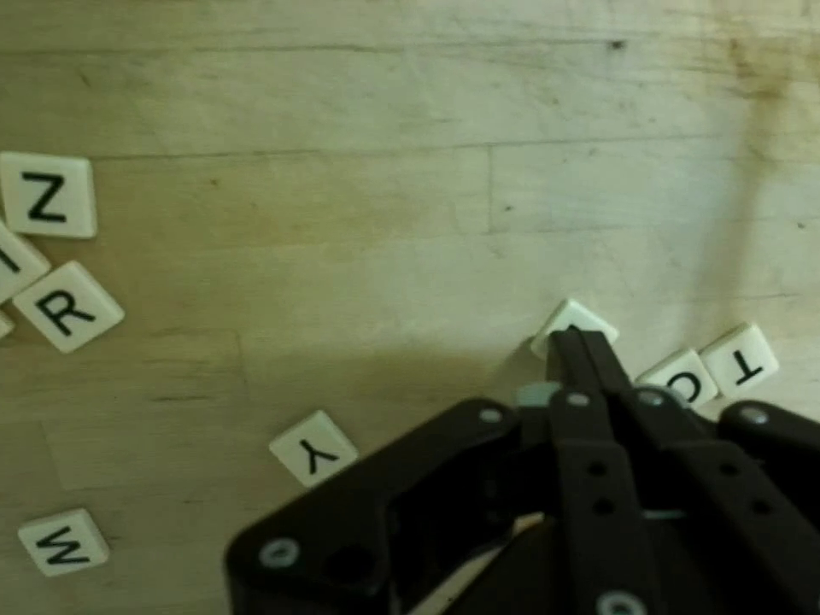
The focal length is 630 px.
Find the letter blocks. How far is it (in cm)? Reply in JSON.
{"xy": [313, 436], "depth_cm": 18.0}
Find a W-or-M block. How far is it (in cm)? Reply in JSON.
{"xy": [65, 541], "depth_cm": 18.2}
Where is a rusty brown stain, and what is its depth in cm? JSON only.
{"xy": [815, 72], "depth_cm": 16.0}
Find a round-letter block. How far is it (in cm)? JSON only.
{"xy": [678, 372], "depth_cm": 18.7}
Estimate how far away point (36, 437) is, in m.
0.17
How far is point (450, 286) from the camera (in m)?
0.17
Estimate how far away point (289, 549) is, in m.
0.09
